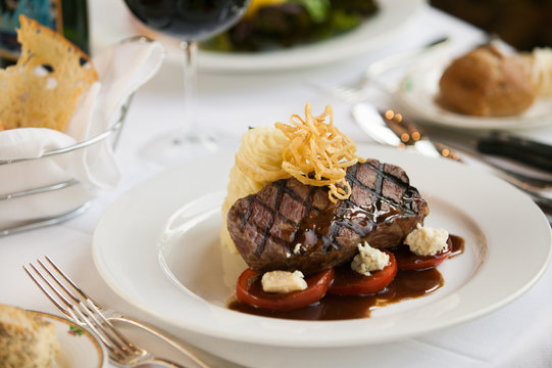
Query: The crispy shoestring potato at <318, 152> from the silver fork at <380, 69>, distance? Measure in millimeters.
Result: around 389 mm
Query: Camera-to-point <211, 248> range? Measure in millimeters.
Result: around 643 mm
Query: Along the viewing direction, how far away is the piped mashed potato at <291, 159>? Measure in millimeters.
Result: around 624 mm
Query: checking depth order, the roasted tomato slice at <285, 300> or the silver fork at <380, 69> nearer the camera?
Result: the roasted tomato slice
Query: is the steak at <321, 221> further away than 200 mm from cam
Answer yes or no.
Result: yes
